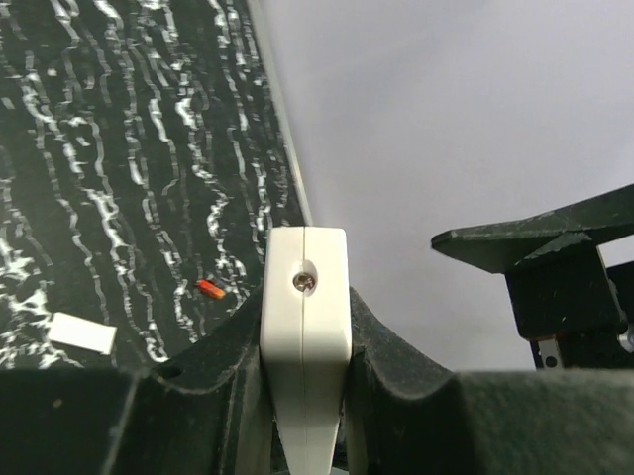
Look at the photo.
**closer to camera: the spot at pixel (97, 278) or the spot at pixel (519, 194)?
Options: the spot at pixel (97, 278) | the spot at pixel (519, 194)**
the spot at pixel (97, 278)

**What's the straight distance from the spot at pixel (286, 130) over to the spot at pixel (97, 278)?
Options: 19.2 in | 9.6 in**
19.2 in

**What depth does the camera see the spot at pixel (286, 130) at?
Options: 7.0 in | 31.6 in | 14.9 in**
31.6 in

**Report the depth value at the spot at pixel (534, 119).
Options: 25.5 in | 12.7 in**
25.5 in

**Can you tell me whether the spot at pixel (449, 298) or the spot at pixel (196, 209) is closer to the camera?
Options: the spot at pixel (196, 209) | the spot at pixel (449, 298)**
the spot at pixel (196, 209)

